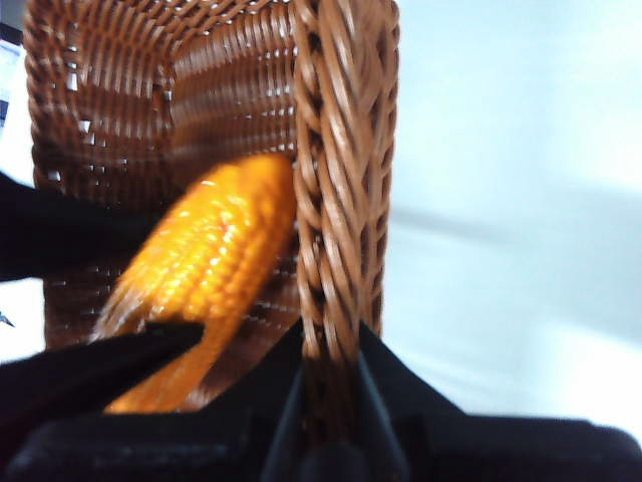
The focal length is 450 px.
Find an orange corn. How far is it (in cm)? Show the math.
Location: (202, 268)
Endpoints: (143, 247), (241, 315)
Apparent span = sqrt((241 - 143)**2 + (315 - 247)**2) = 119 px
True span ~ 4.1 cm
Depth = focal length * true span / apparent span = 450 * 4.1 / 119 = 15.5 cm
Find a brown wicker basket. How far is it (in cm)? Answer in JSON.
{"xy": [150, 90], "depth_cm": 22.4}
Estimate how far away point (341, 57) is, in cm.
9.6
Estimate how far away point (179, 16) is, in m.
0.206
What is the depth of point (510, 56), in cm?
26.9
